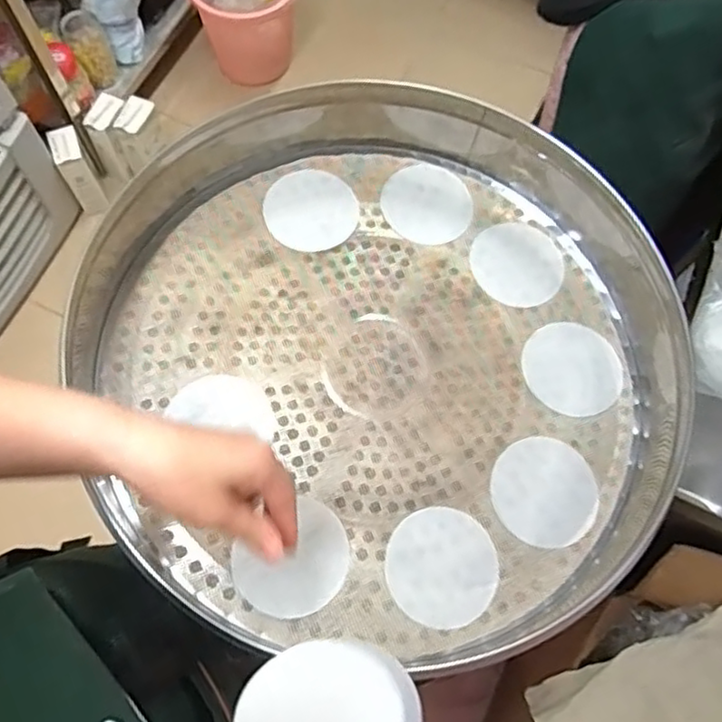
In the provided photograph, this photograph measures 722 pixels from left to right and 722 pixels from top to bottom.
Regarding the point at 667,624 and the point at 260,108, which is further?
the point at 667,624

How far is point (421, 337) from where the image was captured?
619 mm

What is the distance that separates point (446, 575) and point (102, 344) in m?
0.37

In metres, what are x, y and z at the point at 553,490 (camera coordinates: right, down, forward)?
(0.171, 0.115, 0.569)

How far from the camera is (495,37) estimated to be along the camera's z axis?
173.3 cm

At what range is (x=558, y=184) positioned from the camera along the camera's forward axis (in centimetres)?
64.1

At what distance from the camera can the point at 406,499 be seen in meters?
0.56

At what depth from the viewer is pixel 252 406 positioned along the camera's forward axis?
1.894 feet

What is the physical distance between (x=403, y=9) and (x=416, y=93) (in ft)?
4.71

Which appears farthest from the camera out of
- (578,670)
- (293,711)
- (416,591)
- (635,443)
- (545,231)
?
(578,670)

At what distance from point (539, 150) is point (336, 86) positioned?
202 mm

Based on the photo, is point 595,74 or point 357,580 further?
point 595,74

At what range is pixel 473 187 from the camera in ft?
2.24

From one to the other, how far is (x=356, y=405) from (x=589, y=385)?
217 mm

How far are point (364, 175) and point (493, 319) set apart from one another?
0.21 m

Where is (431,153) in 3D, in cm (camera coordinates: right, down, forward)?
(7.6, -22.4, 69.3)

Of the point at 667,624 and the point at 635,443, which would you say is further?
the point at 667,624

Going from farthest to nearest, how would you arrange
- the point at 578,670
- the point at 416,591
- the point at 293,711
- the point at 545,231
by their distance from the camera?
the point at 578,670
the point at 545,231
the point at 416,591
the point at 293,711

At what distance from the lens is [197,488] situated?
0.36 meters

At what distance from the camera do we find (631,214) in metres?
0.57

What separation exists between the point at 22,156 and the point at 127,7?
1.485ft

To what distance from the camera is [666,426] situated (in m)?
0.58

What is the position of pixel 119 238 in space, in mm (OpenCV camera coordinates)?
(-234, -119, 620)
